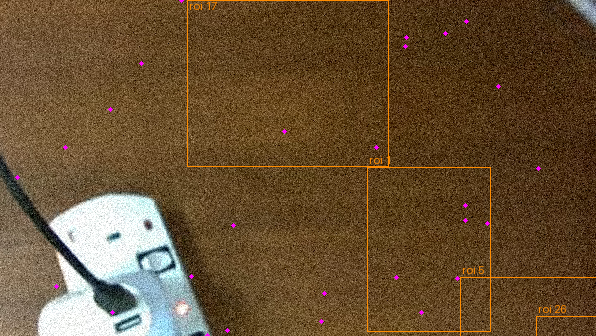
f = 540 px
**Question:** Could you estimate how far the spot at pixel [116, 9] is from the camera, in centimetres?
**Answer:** 39.2 centimeters.

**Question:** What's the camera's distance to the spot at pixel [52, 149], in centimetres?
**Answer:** 34.4 centimeters.

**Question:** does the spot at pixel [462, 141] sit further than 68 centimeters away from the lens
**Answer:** No.

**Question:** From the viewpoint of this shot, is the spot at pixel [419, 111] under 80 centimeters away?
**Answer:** Yes.

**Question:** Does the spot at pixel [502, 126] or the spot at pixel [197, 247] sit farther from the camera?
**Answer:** The spot at pixel [502, 126].

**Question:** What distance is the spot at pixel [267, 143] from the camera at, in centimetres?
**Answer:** 36.0 centimeters.

